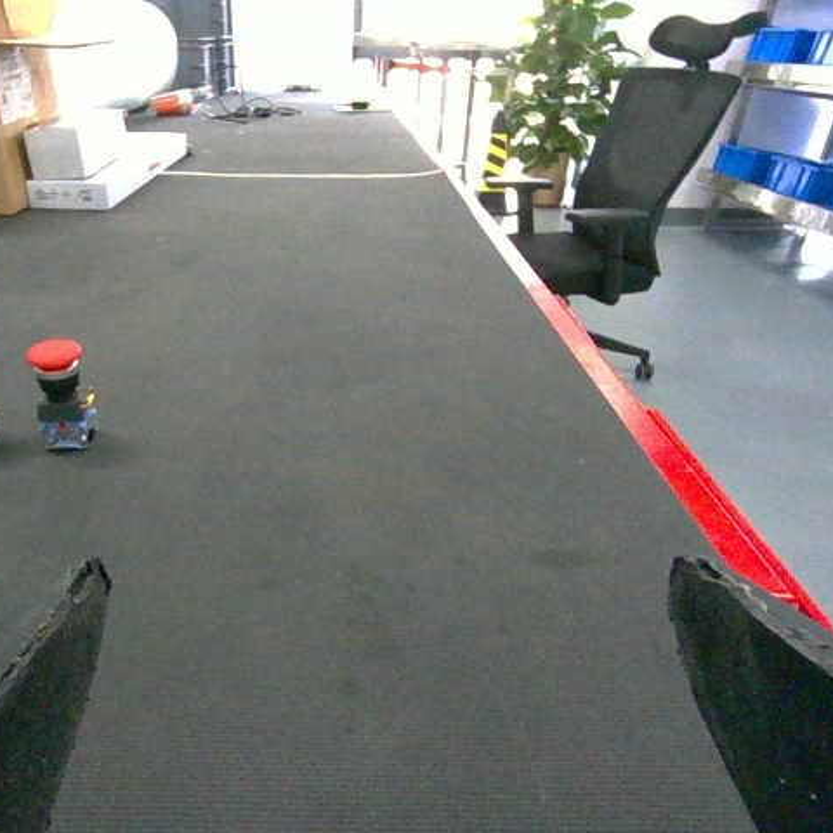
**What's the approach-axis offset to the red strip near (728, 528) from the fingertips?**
295 millimeters

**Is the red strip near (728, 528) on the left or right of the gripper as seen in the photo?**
right

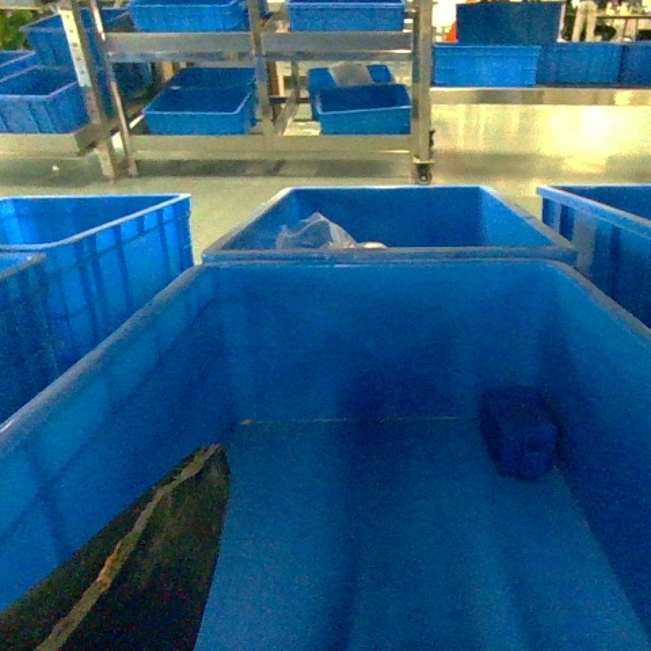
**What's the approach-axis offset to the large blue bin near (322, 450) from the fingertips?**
290 millimeters

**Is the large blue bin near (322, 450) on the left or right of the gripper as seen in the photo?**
left

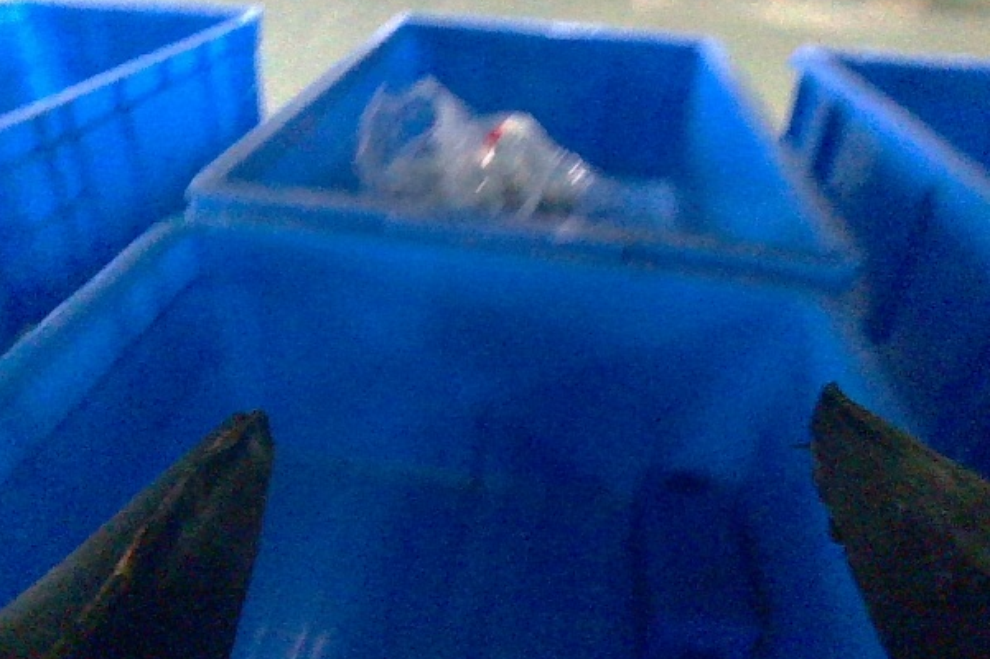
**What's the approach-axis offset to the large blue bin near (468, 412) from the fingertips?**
206 millimeters

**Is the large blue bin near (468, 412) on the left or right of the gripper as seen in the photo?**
left

